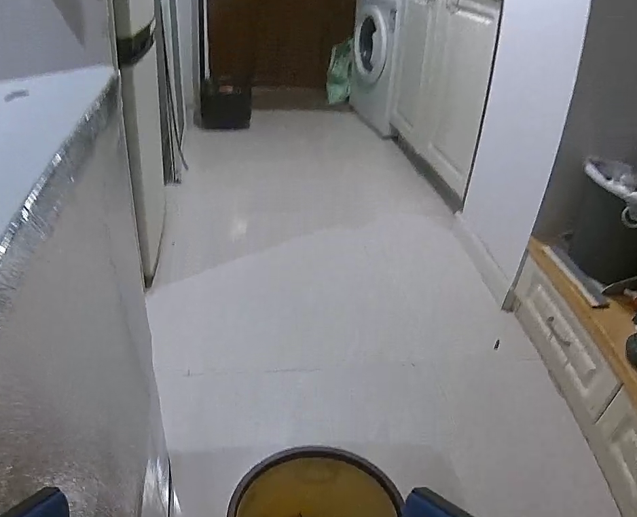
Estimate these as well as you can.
quick check: the spot at x=511, y=58 or the spot at x=83, y=182 closer to cam?
the spot at x=83, y=182
Estimate the distance from the camera to the spot at x=187, y=455.
929 mm
I'm checking: the spot at x=183, y=347 further than 530 mm from the camera? (yes/no)
yes
Which has the larger depth value, the spot at x=290, y=266 or the spot at x=319, y=441?
the spot at x=290, y=266
What's the camera depth reading for the spot at x=350, y=263?
1569 mm
What's the distance between the spot at x=290, y=266 and the spot at x=187, y=455?
717 mm
